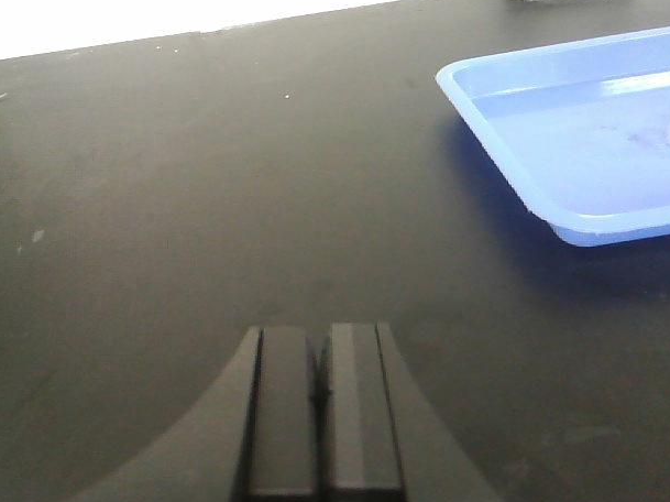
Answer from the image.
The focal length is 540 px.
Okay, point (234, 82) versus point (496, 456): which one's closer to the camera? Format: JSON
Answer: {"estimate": "point (496, 456)"}
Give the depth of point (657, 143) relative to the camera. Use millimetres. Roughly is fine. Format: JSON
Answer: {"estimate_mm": 390}
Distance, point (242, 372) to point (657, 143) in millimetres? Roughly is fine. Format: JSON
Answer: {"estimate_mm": 394}
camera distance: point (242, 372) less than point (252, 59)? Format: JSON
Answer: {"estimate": true}
